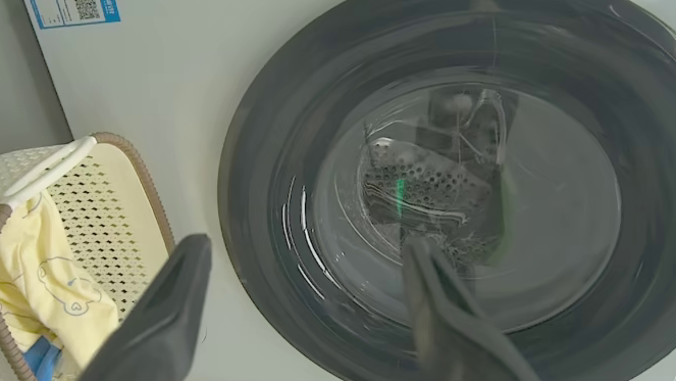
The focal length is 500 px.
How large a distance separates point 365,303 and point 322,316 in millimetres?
53

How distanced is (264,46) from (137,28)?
0.402 feet

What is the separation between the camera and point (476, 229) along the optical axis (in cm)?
56.1

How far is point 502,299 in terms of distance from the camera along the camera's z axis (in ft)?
1.84

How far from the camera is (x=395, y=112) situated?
499mm

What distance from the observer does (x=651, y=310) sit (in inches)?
19.92

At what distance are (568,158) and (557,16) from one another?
0.15 meters

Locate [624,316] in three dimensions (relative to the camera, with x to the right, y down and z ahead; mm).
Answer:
(281, 124, 515)

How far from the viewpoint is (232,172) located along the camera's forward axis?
491 mm

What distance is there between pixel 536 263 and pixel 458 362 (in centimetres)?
49.5

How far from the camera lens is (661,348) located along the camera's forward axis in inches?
20.69

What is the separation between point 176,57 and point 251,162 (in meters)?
0.12

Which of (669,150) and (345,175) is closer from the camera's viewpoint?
(669,150)

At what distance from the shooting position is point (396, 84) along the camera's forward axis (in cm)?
46.5

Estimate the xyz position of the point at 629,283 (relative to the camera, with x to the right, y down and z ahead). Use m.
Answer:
(0.279, 0.089, 0.502)

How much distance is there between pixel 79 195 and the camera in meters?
0.51

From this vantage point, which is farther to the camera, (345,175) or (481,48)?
(345,175)

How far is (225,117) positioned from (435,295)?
0.43m

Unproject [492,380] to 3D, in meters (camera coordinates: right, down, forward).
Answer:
(0.023, 0.028, 0.077)

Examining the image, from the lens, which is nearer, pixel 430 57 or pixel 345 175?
pixel 430 57

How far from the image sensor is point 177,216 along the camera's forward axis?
560mm
